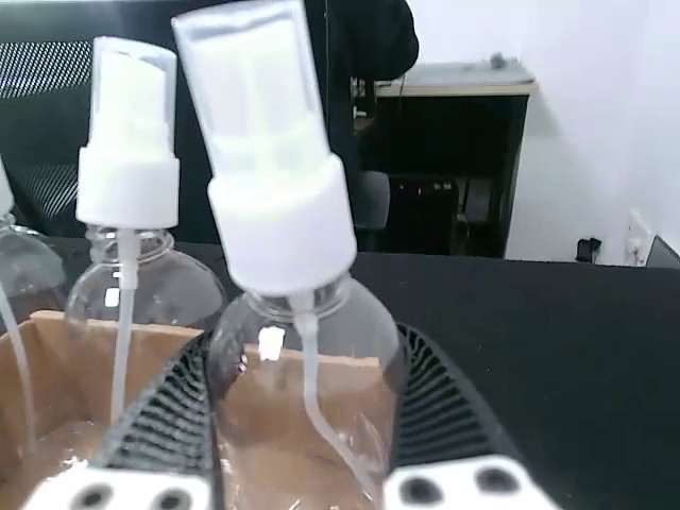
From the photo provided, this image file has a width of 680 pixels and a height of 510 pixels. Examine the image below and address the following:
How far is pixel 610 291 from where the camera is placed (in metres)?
0.262

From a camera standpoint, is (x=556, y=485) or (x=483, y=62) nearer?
(x=556, y=485)

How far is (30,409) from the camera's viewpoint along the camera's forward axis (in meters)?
0.189

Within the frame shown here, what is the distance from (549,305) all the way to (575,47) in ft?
4.431

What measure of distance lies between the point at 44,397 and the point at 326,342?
0.150 m

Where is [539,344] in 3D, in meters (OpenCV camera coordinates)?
(0.097, 0.045, 0.229)

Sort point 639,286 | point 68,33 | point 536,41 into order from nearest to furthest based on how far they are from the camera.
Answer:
1. point 639,286
2. point 68,33
3. point 536,41

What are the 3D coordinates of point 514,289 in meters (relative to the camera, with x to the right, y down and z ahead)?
(0.101, 0.022, 0.269)

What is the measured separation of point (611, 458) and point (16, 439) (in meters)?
0.223

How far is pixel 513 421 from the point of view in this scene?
0.625 ft

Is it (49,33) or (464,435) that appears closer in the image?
(464,435)

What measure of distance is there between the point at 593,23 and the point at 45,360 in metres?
1.497

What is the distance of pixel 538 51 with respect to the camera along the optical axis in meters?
1.440

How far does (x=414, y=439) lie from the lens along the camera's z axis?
88 mm

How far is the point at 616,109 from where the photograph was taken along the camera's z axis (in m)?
1.254

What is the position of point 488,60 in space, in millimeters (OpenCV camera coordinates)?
(497, -613, 1561)

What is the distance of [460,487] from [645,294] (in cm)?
23.5

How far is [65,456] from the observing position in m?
0.183

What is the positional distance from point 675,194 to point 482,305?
92.1cm

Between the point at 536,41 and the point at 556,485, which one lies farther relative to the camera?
the point at 536,41

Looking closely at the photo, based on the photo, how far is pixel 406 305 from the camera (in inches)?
10.30

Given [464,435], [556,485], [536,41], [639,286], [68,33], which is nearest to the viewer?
[464,435]

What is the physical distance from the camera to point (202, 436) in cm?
8.9
